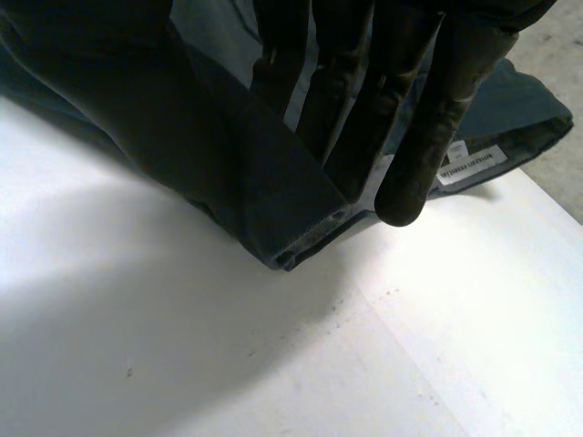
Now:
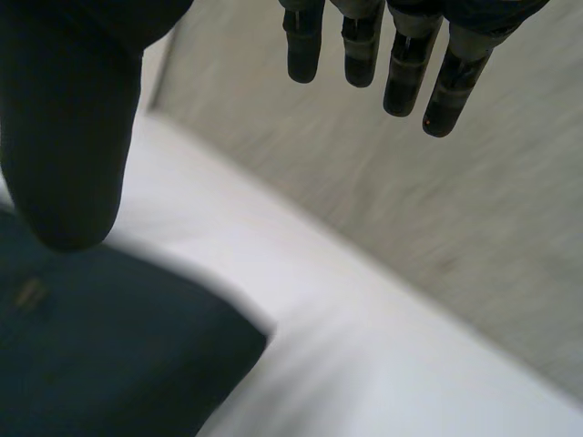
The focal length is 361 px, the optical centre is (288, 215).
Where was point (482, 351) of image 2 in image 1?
[568, 221]
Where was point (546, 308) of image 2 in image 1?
out of view
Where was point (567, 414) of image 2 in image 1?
out of view
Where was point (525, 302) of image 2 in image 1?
out of view
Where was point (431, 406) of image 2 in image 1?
[520, 222]
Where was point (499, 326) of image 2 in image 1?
out of view
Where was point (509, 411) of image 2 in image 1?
out of view
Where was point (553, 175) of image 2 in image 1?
out of view
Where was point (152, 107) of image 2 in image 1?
out of view
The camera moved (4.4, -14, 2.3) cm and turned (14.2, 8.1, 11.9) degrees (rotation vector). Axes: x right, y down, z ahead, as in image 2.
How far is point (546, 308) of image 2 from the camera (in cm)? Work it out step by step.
Same point in image 1: out of view, so can't triangulate
Estimated depth ≈ 52.1 cm
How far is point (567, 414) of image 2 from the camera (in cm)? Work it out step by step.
Same point in image 1: out of view, so can't triangulate
Estimated depth ≈ 47.7 cm
